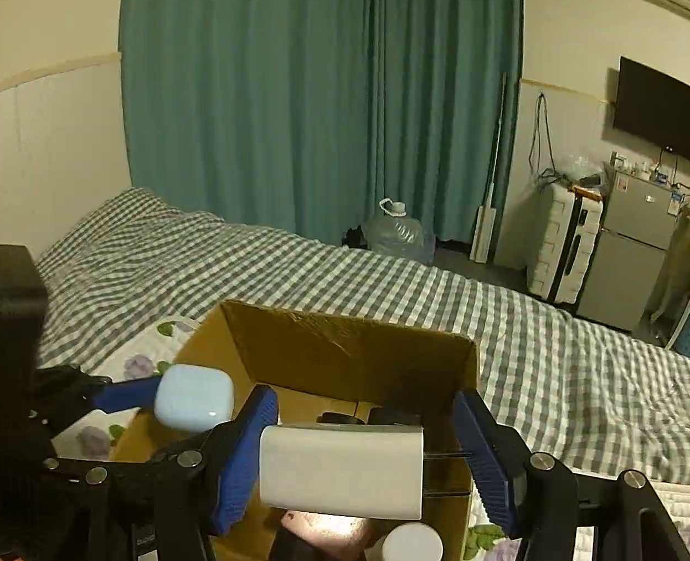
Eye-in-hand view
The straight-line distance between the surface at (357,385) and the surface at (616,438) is 26.3 cm.
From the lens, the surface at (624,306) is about 133.4 cm away.
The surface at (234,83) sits 112.9 cm from the camera.
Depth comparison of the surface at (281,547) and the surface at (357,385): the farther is the surface at (357,385).
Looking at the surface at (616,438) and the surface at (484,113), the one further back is the surface at (484,113).
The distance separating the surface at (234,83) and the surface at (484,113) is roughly 140.5 cm.
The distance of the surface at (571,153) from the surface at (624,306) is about 89.1 cm.
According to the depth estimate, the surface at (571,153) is 151.4 cm from the camera.
